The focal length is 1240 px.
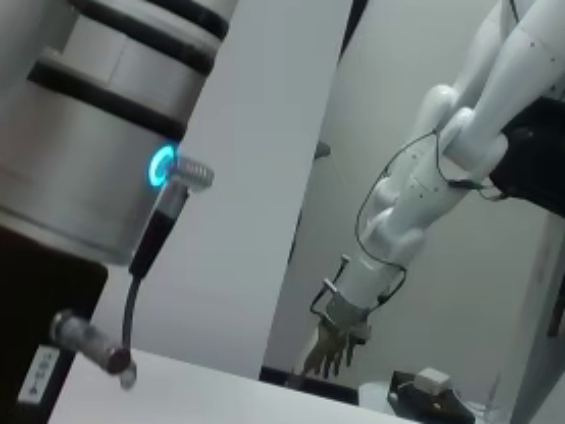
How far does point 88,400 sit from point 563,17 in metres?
1.34

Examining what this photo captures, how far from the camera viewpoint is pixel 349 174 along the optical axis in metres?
2.67

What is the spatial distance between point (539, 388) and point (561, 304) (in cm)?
15.3

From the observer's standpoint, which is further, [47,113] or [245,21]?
[245,21]

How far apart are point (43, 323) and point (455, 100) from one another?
72.49 inches

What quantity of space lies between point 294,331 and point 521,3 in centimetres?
93.9

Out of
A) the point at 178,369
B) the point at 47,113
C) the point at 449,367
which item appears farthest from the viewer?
the point at 449,367

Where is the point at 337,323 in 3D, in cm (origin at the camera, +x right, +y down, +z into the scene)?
(9.4, 18.9, 211.2)

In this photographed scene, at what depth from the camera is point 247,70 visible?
2.762 feet

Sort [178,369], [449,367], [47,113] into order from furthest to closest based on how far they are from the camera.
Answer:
[449,367] > [178,369] > [47,113]

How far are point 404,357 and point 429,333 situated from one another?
77mm

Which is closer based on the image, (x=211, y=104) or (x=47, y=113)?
(x=47, y=113)

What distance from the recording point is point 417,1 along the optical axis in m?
2.59

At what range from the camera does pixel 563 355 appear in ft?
6.92

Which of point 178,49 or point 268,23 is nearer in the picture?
point 178,49

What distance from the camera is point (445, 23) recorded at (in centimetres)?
260.2

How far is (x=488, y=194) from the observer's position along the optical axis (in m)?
2.15

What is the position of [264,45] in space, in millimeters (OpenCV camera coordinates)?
(-12, -113, 839)

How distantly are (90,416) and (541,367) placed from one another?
151.3 centimetres

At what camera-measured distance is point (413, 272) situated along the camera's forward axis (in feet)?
8.91

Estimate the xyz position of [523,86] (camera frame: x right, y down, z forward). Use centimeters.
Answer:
(37.3, -19.5, 192.5)

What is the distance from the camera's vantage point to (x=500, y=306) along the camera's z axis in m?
2.73

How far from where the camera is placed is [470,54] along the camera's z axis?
2277 millimetres
